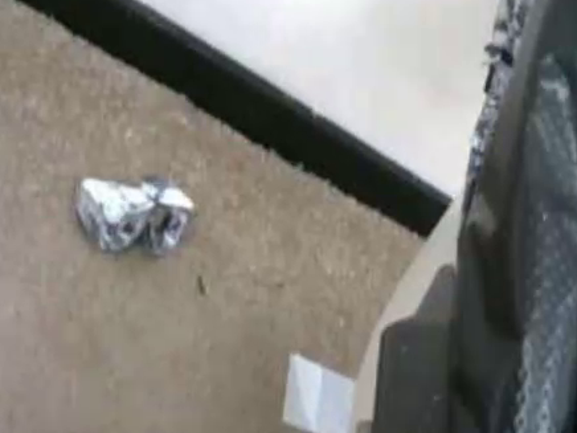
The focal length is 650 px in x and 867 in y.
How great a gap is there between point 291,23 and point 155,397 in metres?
0.27

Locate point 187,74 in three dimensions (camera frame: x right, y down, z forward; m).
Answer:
(-0.089, -0.096, 0.643)

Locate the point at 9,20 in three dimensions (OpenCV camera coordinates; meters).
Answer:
(-0.229, -0.121, 0.619)

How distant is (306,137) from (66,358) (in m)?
0.27

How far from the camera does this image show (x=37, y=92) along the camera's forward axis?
0.60 meters

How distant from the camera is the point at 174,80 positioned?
25.54 inches

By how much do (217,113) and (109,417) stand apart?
25.1cm

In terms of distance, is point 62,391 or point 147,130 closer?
point 62,391

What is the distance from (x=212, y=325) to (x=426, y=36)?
10.45 inches

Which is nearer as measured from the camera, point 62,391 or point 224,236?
point 62,391

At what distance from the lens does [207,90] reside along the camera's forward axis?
0.65 metres

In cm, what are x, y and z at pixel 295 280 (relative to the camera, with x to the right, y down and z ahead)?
(0.9, 4.6, 62.5)

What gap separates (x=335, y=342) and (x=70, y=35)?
312 mm

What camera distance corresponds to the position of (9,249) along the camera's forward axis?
0.54m

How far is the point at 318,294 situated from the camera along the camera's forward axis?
62.7 centimetres

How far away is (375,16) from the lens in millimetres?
578

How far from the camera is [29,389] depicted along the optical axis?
0.50 meters

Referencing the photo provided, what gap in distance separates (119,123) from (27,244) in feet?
0.40

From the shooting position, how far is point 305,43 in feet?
1.99

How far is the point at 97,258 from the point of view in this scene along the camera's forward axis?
0.56 metres
